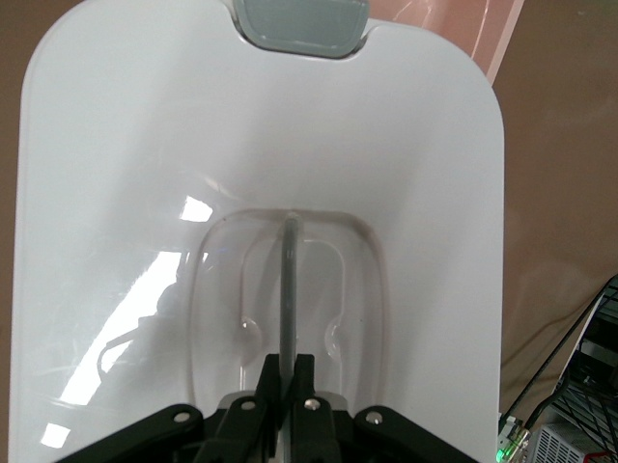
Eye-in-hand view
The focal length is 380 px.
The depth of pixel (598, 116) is 639 millimeters.
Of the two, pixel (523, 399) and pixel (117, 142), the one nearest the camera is pixel (117, 142).
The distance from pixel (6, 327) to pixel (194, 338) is 328 millimeters.
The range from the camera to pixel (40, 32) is 348 millimeters.
